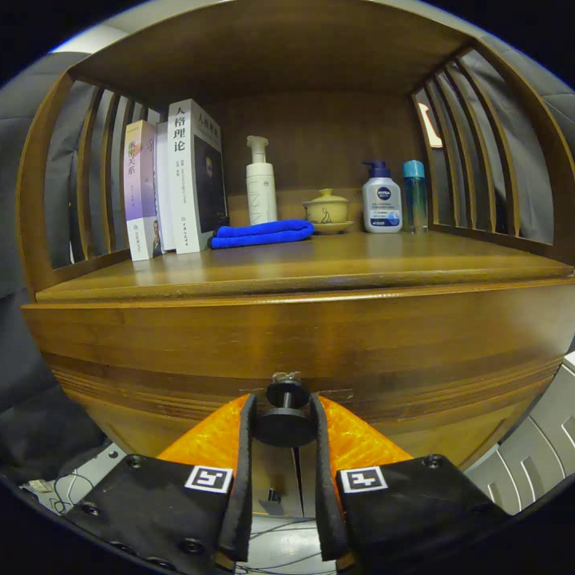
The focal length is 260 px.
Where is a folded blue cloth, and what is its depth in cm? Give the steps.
Position in the image: (260, 234)
Opposite edges: (212, 238), (314, 228)
Size in pixels = √((314 - 212)² + (238 - 228)²) = 102 px
Real size ≈ 13.4 cm
Depth = focal length · real size / size in pixels = 260 · 13.4 / 102 = 34.2 cm
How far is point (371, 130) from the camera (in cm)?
39.3
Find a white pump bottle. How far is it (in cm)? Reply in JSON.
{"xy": [260, 185], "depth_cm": 36.0}
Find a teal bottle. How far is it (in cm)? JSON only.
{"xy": [414, 194], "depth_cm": 35.8}
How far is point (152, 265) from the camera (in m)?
0.25
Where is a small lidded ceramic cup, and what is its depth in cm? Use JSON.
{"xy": [327, 208], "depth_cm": 37.6}
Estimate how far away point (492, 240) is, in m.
0.26
